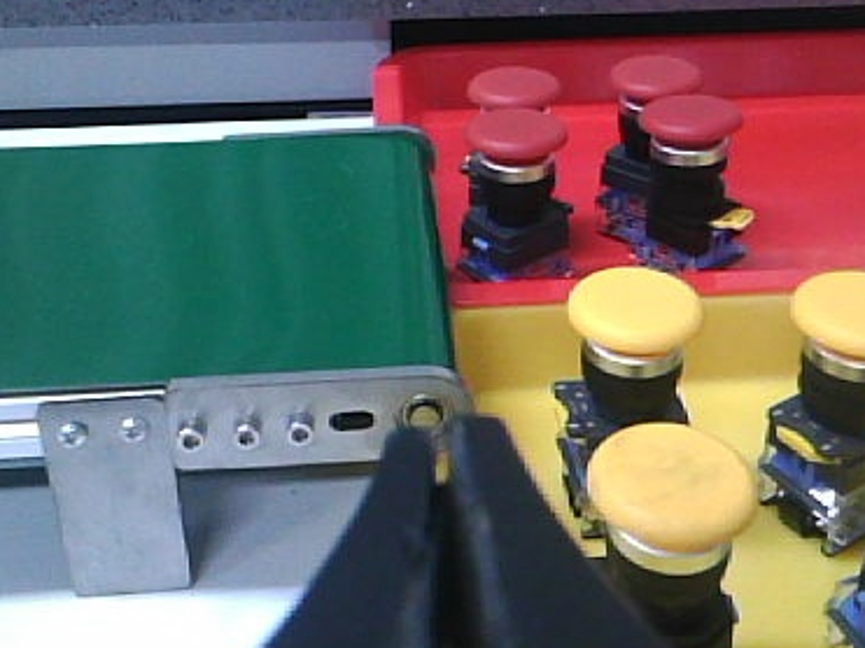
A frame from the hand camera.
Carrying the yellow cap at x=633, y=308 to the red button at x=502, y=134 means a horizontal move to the left in the frame.
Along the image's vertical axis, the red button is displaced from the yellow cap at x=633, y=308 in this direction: up.
